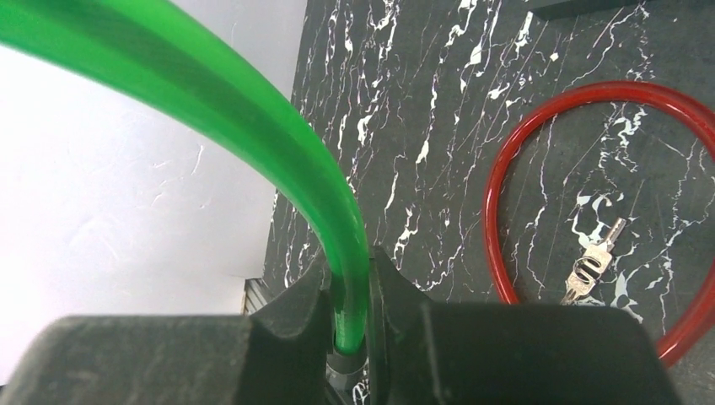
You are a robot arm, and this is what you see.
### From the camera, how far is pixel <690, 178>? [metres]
about 0.220 m

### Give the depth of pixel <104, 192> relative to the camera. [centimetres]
about 63.2 cm

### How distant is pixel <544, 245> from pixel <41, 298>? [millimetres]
about 788 mm

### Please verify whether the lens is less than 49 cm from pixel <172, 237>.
no

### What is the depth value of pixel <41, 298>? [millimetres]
about 630 mm

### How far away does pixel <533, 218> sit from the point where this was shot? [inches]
about 11.8 in

